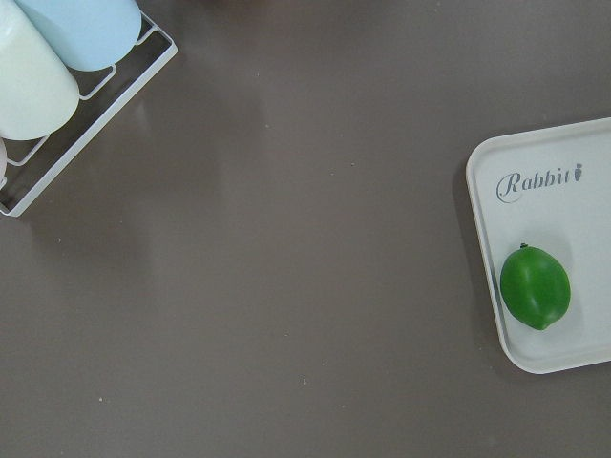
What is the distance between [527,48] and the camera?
440 mm

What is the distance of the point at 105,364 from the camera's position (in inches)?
16.18

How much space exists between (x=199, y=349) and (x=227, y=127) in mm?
213

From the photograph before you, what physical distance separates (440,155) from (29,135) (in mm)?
354

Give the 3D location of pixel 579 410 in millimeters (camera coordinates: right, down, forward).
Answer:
(255, 167, 411)

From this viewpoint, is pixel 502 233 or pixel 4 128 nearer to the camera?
pixel 4 128

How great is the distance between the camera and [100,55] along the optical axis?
1.121ft

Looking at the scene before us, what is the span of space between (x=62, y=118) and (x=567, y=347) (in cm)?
48.2

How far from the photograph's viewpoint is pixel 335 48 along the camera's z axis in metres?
0.439

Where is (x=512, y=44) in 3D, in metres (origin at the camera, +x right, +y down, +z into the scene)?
(0.205, -0.186, 0.440)

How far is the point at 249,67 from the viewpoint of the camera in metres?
0.436

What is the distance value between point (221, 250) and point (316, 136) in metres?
0.143

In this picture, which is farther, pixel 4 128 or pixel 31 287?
pixel 31 287

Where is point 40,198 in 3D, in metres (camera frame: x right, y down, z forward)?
(-0.254, -0.031, 0.424)

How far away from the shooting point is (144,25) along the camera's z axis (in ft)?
1.433

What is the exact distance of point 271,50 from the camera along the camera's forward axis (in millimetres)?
438

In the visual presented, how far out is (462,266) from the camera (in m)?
0.421

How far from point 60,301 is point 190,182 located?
0.164 meters

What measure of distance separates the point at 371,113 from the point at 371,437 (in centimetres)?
30.6

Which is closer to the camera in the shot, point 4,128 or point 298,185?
point 4,128

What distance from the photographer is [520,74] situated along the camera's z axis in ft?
1.435
